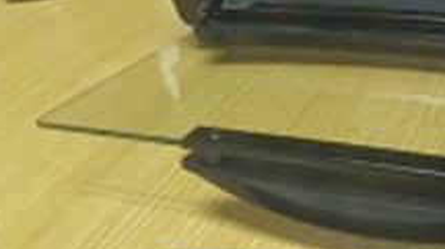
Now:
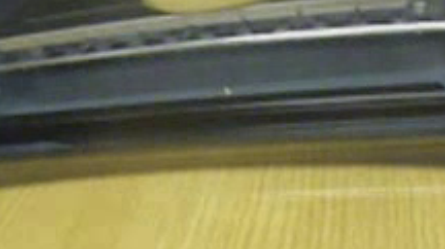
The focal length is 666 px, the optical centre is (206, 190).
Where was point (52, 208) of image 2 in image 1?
[294, 86]
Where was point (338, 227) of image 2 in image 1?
out of view
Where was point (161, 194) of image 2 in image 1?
[396, 87]
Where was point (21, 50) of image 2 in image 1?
out of view
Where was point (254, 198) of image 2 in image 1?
out of view
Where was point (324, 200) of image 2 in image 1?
out of view
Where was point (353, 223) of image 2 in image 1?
out of view
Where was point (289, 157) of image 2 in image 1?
out of view
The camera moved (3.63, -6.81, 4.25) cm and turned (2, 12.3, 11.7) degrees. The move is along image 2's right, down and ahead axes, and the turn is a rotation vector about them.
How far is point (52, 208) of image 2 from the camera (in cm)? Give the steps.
Match in image 1: (294, 86)
Lens distortion: too large to triangulate
Depth ≈ 34.6 cm
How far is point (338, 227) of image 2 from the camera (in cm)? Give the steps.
Match in image 1: out of view, so can't triangulate
Depth ≈ 28.4 cm
